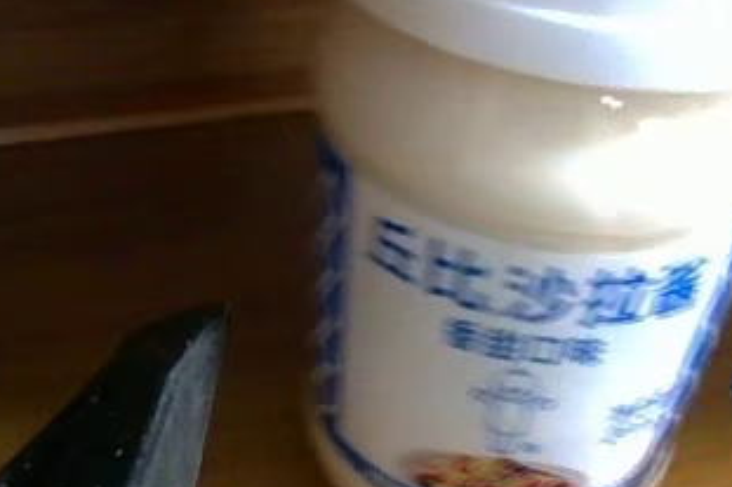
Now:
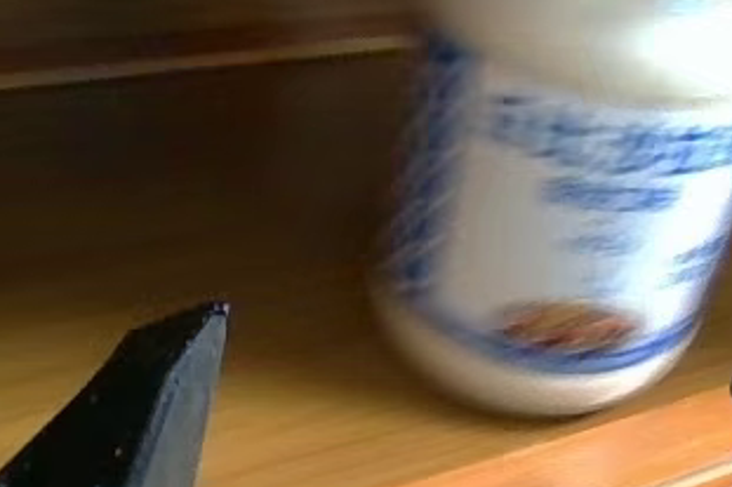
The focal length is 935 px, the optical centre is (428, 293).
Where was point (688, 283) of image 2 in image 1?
moved
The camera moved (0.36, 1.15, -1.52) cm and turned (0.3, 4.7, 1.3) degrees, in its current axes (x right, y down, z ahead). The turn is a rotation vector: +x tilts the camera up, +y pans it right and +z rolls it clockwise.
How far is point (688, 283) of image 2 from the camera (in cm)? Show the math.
Match in image 1: it moved, so can't triangulate
Depth ≈ 15.0 cm
